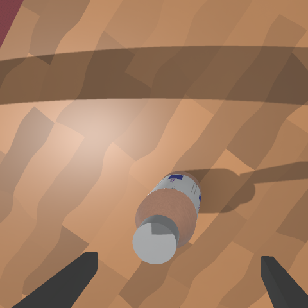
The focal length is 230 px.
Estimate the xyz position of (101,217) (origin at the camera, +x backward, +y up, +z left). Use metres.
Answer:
(-0.296, -0.076, 0.060)

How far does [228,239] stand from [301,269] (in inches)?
3.57

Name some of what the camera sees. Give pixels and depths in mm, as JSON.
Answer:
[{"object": "bottle", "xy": [166, 218], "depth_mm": 166}]

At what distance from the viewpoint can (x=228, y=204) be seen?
0.827 feet

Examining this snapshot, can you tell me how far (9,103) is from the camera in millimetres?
304

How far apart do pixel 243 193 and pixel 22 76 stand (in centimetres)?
28.1

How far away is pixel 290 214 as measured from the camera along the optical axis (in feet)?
0.772

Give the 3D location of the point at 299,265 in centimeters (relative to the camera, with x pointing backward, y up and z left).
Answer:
(-24.0, -12.9, -16.7)

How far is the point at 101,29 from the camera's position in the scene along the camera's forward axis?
0.861 ft

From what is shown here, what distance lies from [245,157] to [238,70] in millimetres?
92

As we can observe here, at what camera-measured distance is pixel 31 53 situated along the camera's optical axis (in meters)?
0.287

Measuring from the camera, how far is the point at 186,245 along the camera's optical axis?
0.273 metres

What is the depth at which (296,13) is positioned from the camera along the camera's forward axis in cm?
20.7

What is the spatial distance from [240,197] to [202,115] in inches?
3.94

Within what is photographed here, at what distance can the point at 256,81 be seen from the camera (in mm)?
226
